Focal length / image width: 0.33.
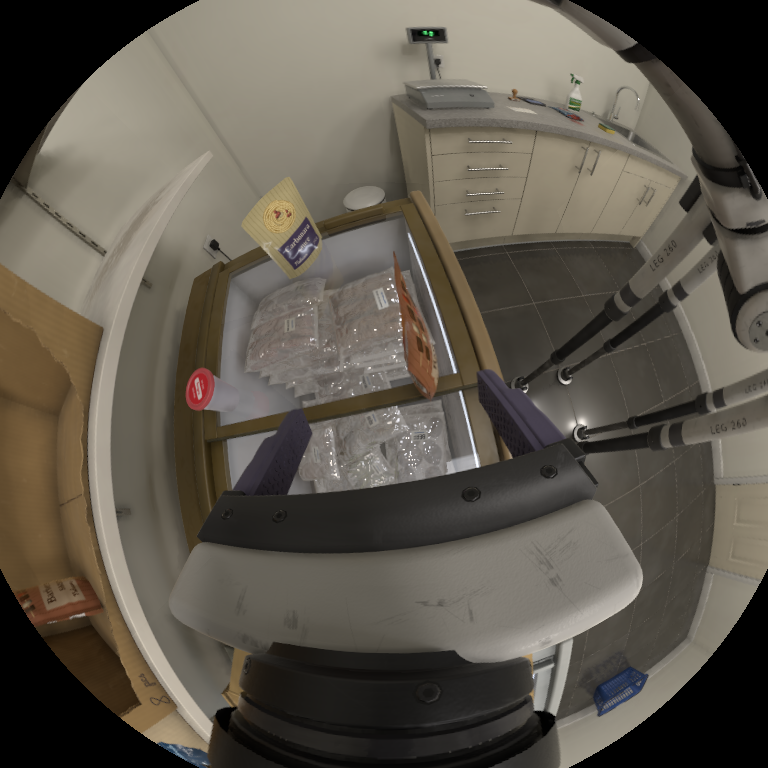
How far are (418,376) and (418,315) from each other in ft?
0.29

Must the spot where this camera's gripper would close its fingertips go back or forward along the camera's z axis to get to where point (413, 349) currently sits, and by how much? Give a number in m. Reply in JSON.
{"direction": "forward", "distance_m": 0.067}

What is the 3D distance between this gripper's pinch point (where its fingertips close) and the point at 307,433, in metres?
0.05

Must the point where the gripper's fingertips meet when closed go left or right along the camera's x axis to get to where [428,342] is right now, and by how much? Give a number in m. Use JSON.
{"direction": "right", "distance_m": 0.047}

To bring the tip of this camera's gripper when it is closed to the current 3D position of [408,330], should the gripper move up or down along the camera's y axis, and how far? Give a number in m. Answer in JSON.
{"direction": "up", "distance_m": 0.057}

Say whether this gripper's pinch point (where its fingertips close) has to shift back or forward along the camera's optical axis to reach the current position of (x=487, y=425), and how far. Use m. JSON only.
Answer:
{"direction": "forward", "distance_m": 0.207}

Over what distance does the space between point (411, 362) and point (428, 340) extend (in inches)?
3.74

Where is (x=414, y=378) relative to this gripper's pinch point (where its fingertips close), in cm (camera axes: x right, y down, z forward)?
(3.6, -2.0, 17.6)

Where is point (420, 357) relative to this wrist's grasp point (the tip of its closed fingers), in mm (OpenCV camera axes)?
(31, -38, 88)

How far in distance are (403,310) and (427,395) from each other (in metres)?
0.16

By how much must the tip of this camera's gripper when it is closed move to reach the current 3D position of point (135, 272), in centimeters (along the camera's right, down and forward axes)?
(-30.7, -14.9, 3.4)

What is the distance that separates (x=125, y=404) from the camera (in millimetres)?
387

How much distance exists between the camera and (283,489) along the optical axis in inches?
4.32

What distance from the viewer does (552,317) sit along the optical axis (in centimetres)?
121.3

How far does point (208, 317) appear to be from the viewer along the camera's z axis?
503 mm

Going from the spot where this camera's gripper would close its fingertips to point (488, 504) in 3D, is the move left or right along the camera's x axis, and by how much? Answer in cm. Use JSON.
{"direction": "right", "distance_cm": 2.0}

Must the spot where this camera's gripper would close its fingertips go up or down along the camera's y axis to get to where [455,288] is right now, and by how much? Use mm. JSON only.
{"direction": "up", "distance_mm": 175}

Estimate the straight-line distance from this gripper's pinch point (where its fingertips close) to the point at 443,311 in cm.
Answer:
29.5

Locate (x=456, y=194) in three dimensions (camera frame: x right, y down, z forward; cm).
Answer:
(34.1, -89.1, 94.4)

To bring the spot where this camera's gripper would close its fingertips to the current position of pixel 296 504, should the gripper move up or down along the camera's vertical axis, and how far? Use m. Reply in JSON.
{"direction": "down", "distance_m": 0.021}
